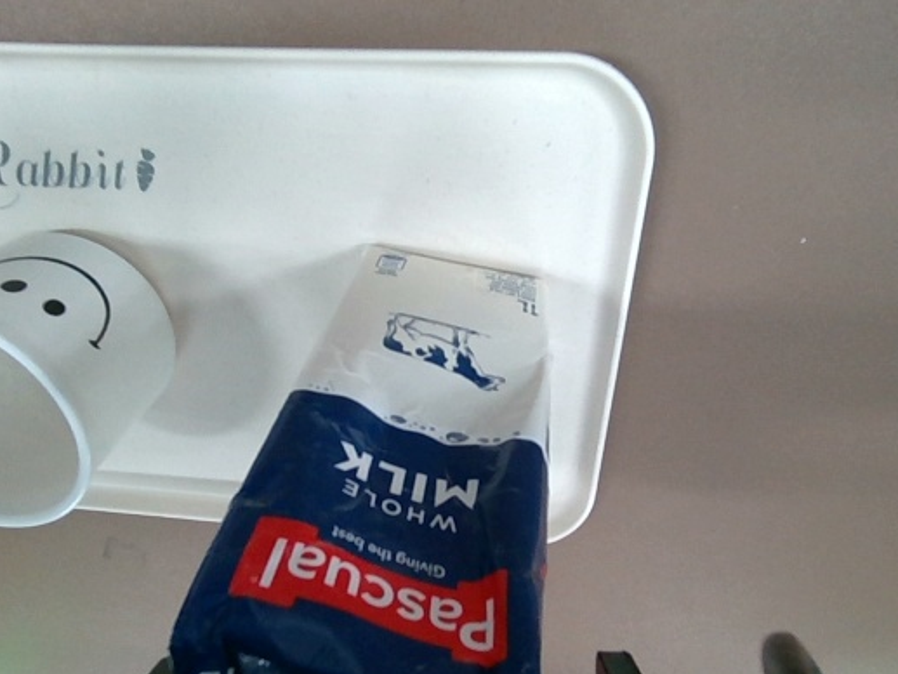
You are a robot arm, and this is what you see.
Q1. Does the milk seen at (388, 574) lie closer than 6 cm to the tips of the claw? (yes/no)
A1. yes

Q2. tray visible? (yes/no)
A2. yes

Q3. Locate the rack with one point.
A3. can't see any rack

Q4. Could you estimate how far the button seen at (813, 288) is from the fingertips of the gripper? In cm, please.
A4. no button visible

